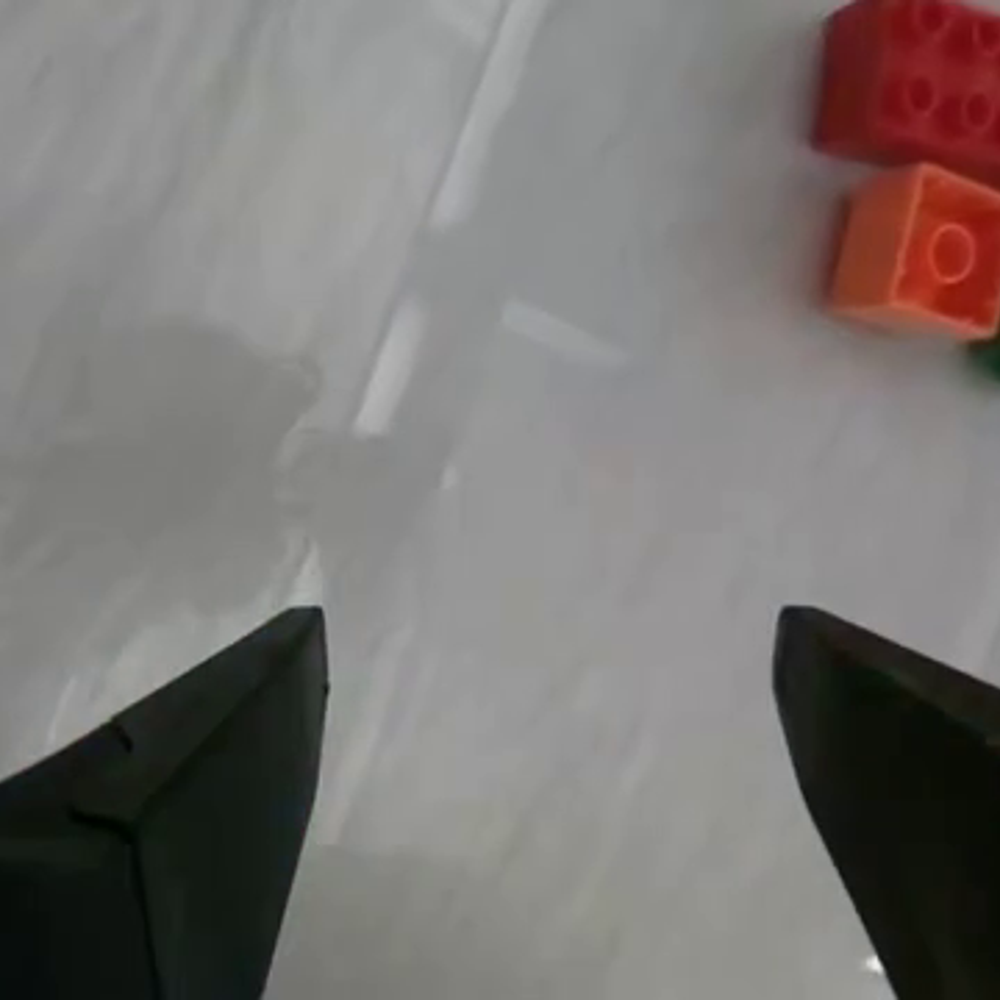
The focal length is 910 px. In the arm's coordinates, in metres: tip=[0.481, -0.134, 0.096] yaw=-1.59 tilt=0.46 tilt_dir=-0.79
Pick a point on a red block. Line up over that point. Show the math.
Red block: at (959, 87)
Spot straight below the gripper: (359, 574)
Error right in the picture ≈ 0.132 m
Error up in the picture ≈ 0.110 m
Picture right, in the arm's axes = (cos(yaw), sin(yaw)) = (cos(-1.59), sin(-1.59)) = (-0.019, -1.000)
Picture up, in the arm's axes = (-sin(yaw), cos(yaw)) = (1.000, -0.019)
Move = error right × picture right + error up × picture up = 0.132 × (-0.019, -1.000) + 0.110 × (1.000, -0.019) = (0.107, -0.134) m
Goal = tip + move = (0.481, -0.134) + (0.107, -0.134) = (0.588, -0.268) m
Distance to move = √(0.107² + (-0.134)²) = 0.171 m
Already lined up (within 0.02 m)? 0.171 ≥ 0.02, so no
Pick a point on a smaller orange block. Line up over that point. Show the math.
Smaller orange block: at (934, 226)
Spot straight below the gripper: (359, 574)
Error right in the picture ≈ 0.129 m
Error up in the picture ≈ 0.078 m
Picture right, in the arm's axes = (cos(yaw), sin(yaw)) = (cos(-1.59), sin(-1.59)) = (-0.019, -1.000)
Picture up, in the arm's axes = (-sin(yaw), cos(yaw)) = (1.000, -0.019)
Move = error right × picture right + error up × picture up = 0.129 × (-0.019, -1.000) + 0.078 × (1.000, -0.019) = (0.076, -0.130) m
Goal = tip + move = (0.481, -0.134) + (0.076, -0.130) = (0.557, -0.264) m
Distance to move = √(0.076² + (-0.130)²) = 0.151 m
Already lined up (within 0.02 m)? 0.151 ≥ 0.02, so no
